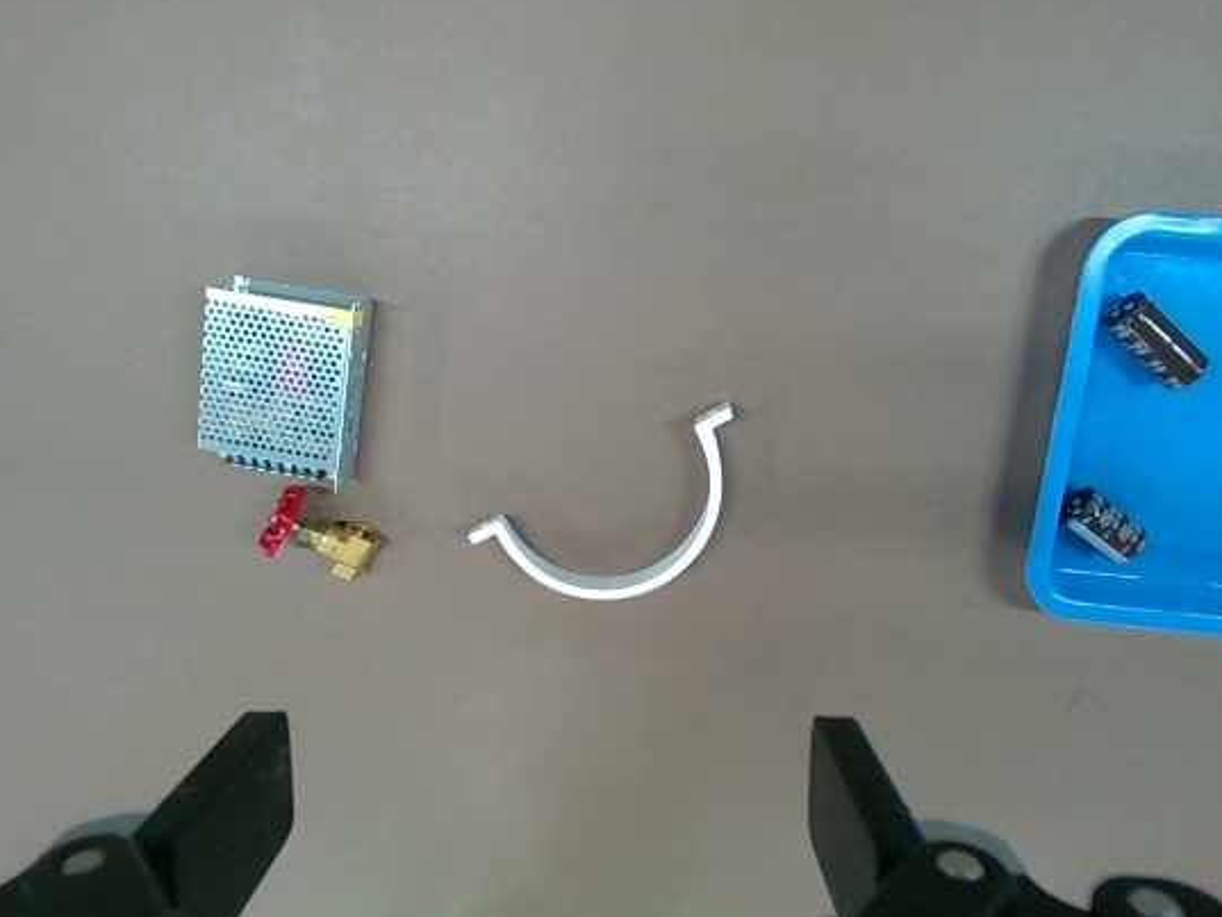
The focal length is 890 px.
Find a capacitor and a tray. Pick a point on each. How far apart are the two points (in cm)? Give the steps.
Capacitor: pixel (1148, 331), depth ≈ 54.1 cm
Tray: pixel (1214, 465), depth ≈ 58.1 cm
Difference in the image plane ≈ 10.9 cm
Depth difference = 58.1 - 54.1 = 4.0 cm
Total distance = √(difference in the image plane² + depth difference²) = √(10.9² + 4.0²) = 11.6 cm
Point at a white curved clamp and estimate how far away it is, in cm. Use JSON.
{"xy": [581, 585], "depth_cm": 61.4}
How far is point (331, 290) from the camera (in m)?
0.600
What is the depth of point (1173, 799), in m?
0.635
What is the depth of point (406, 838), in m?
0.688
